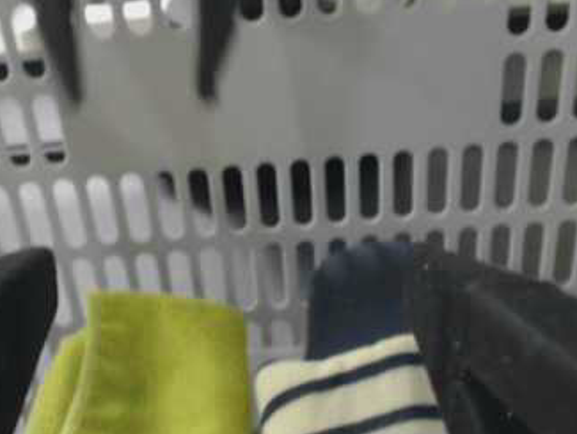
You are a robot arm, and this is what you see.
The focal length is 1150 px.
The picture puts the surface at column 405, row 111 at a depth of 49.3 cm.
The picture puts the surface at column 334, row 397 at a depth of 37.7 cm.
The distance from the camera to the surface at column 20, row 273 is 13.6 cm.
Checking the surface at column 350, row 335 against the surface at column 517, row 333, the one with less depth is the surface at column 517, row 333.
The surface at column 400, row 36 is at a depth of 47.3 cm.
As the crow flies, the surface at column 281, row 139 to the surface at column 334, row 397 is 15.4 cm.
